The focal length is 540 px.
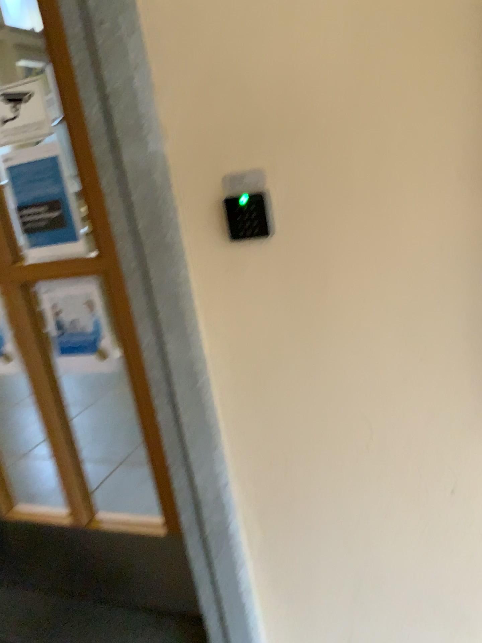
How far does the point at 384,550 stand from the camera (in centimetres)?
114

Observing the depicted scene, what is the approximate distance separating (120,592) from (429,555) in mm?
1192

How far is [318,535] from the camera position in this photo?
1.19 m

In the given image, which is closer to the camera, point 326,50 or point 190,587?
point 326,50

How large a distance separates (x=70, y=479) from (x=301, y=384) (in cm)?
101

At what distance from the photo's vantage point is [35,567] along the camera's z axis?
1954 mm

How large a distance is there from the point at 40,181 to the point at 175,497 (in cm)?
92

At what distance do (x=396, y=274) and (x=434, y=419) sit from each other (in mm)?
293

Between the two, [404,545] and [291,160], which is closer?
[291,160]

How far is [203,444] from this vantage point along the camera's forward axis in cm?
118

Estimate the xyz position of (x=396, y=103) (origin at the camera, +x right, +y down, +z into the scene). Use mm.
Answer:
(259, -348, 885)

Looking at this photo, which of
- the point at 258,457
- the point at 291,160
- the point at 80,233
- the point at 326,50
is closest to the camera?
the point at 326,50

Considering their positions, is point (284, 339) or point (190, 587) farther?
point (190, 587)

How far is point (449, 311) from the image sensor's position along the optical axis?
0.95m

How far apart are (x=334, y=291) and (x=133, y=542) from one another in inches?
46.3

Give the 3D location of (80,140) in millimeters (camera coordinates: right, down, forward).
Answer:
(-341, -371, 1147)

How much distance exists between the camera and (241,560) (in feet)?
4.14

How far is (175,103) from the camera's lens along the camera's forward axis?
3.31ft

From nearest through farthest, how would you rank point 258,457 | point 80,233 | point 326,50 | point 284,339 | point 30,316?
point 326,50, point 284,339, point 258,457, point 80,233, point 30,316

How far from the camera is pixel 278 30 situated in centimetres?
91

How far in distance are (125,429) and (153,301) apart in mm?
2273

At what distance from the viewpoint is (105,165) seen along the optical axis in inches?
41.5

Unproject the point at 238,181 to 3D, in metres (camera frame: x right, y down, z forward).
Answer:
(0.00, -0.25, 1.01)
